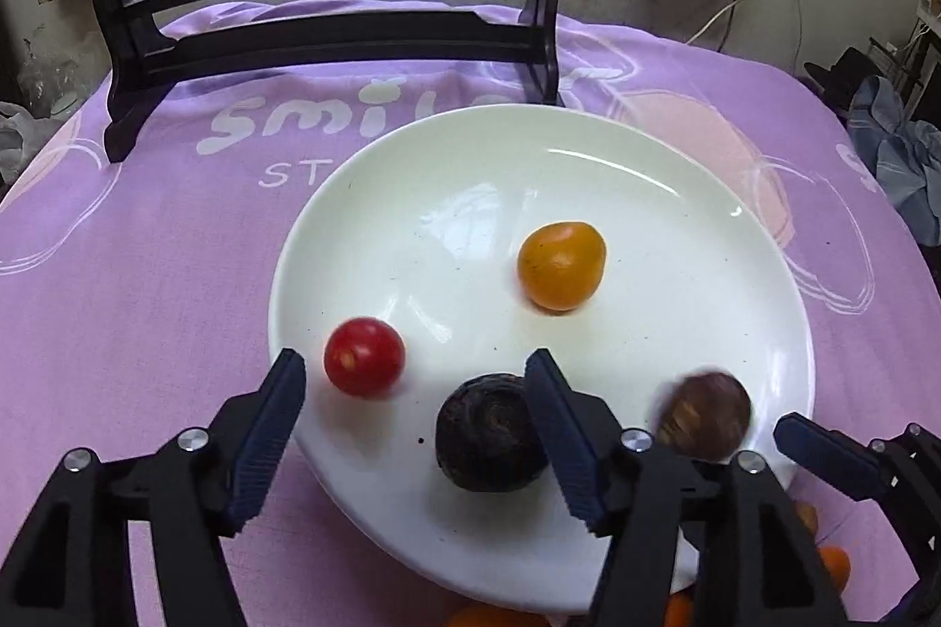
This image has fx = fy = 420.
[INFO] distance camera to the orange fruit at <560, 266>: 16 centimetres
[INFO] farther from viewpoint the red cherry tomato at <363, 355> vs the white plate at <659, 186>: the white plate
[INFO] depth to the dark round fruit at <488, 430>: 13 centimetres
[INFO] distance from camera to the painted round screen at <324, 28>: 29 centimetres
